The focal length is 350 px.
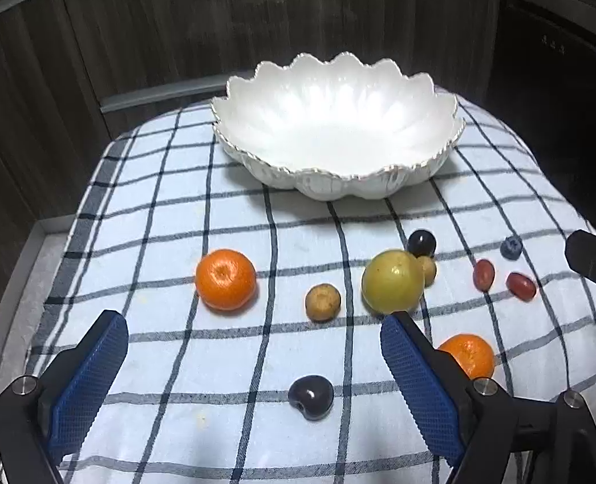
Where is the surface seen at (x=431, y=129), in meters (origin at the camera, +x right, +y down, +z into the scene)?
(0.161, -0.129, 0.378)

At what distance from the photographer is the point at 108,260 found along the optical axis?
293mm

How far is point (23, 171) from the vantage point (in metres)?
0.76

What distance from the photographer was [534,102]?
1.968 feet

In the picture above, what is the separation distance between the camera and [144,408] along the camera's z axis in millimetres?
204

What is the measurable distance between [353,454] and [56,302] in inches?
10.63

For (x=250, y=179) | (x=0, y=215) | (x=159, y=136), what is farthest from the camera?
(x=0, y=215)

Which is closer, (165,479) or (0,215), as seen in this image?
(165,479)

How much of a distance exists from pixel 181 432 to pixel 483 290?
0.25 meters

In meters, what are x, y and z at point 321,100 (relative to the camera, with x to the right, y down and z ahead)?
(0.036, -0.194, 0.454)

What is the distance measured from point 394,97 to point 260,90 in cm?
18.0

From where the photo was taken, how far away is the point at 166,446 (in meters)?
0.19

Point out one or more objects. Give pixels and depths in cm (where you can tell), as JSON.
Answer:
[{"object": "dark heart-shaped cherry", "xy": [310, 397], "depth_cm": 19.7}, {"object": "scalloped white ceramic bowl", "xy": [337, 174]}]

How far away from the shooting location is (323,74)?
0.45 meters

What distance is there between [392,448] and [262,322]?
0.13 m

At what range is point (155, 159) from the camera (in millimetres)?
400

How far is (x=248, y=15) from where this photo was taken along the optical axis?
1.989 ft

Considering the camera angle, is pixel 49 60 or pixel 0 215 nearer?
pixel 49 60
